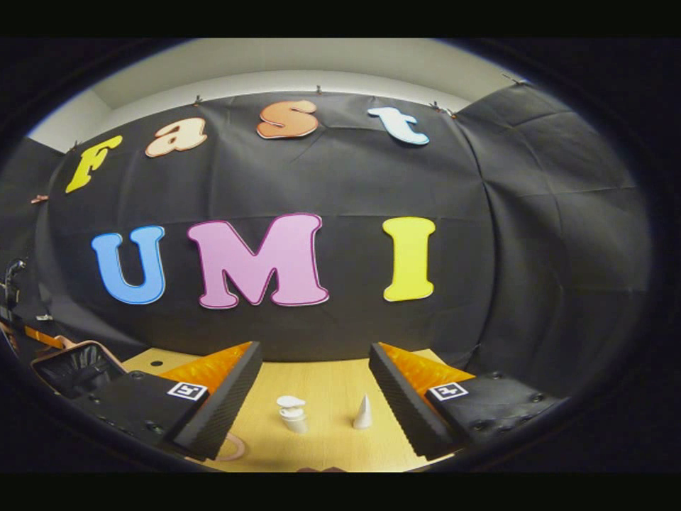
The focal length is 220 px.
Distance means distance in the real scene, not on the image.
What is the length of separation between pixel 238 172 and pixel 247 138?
145 millimetres

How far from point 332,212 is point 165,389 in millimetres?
543

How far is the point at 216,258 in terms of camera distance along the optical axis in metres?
0.514

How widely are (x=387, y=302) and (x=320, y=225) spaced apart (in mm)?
311

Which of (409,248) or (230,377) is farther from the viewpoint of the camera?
(409,248)

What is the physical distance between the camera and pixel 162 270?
0.491 m

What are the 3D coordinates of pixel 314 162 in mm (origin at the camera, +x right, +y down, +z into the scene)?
(-61, -290, 534)

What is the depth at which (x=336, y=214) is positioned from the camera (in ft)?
1.819

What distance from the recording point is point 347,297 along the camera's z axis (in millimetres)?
582

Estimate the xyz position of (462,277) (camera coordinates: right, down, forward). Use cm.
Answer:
(42.1, 7.4, 63.7)

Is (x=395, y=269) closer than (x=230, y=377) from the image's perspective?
No

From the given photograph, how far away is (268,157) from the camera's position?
514 millimetres

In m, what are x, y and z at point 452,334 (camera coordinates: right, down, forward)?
(0.435, 0.316, 0.661)

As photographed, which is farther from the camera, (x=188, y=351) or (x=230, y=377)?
(x=188, y=351)

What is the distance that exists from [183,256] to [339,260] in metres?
0.459

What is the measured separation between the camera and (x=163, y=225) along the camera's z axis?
1.567 feet

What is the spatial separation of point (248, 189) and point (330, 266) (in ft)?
1.062

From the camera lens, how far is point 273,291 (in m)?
0.549

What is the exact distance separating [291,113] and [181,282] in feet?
2.299

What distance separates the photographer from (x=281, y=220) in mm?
530

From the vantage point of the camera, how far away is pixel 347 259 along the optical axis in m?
0.569
